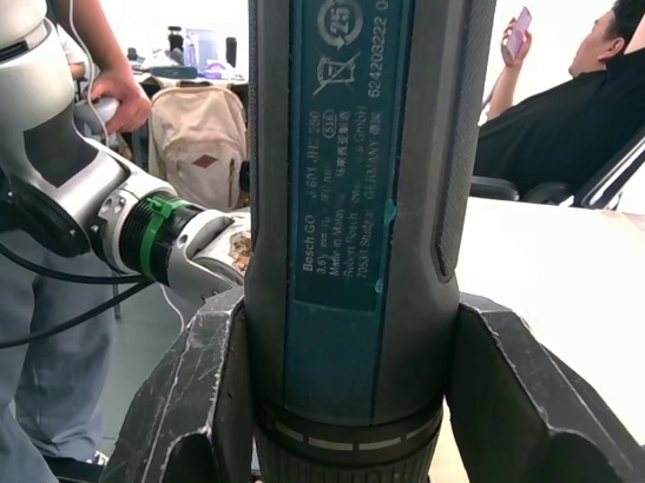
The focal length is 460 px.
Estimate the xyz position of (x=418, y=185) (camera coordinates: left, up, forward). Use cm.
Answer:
(-1.3, 0.8, 6.4)

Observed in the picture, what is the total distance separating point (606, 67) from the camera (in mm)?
1073

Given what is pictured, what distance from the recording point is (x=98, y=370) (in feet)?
2.713

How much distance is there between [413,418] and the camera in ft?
0.263

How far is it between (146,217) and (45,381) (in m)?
0.700

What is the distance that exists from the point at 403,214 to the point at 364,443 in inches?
1.62

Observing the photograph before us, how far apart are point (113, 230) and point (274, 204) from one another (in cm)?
23.2

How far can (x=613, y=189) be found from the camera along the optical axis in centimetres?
109.4

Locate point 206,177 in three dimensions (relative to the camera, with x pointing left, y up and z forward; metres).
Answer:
(0.310, 0.174, 1.253)

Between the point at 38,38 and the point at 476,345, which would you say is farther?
the point at 38,38

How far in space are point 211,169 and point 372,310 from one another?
48.44 inches

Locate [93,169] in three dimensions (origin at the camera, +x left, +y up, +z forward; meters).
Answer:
(0.141, 0.045, 0.284)

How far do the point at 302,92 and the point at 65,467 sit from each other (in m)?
1.051

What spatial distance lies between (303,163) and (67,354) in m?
0.850

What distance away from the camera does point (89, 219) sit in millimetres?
278

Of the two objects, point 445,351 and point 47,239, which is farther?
point 47,239

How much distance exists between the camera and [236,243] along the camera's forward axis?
243mm

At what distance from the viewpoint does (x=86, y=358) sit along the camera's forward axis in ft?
2.609

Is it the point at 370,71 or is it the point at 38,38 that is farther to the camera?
the point at 38,38

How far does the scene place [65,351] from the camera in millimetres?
767

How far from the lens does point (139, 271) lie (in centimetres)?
27.3
